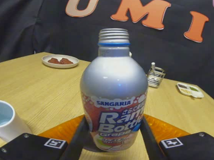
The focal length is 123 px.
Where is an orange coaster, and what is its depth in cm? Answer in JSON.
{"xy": [168, 130], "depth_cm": 9.5}
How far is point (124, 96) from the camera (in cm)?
9.5
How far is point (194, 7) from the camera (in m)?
0.61
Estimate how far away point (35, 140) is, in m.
0.07
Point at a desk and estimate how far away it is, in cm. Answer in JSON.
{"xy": [43, 91], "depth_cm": 33.1}
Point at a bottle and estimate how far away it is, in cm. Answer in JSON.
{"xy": [113, 99], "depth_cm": 9.5}
